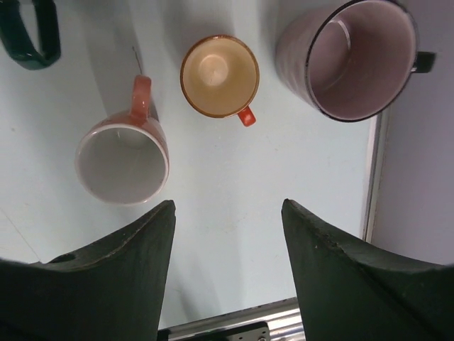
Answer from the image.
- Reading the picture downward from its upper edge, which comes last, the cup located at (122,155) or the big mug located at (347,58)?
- The cup
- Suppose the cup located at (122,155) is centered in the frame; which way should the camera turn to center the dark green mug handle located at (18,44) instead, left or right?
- Left
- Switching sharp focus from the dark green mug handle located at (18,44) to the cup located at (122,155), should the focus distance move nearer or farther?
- Farther
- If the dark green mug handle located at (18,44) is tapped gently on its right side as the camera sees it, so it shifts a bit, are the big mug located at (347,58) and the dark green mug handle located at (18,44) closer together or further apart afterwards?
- Further apart
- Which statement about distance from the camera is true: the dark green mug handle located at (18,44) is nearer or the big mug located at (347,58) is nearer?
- The dark green mug handle is nearer
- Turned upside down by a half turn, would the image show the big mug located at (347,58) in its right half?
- No
